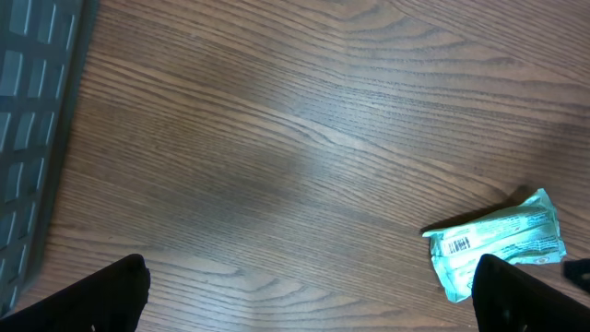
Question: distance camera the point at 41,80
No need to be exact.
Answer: 0.20 m.

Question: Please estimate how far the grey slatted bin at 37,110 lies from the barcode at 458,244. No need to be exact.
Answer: 0.37 m.

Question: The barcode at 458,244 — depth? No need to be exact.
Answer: 0.30 m.

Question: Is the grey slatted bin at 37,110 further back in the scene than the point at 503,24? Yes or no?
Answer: No.

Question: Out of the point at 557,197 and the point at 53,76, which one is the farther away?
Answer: The point at 557,197.

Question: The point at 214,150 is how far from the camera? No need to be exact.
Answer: 0.28 m.

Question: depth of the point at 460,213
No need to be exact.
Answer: 0.31 m.

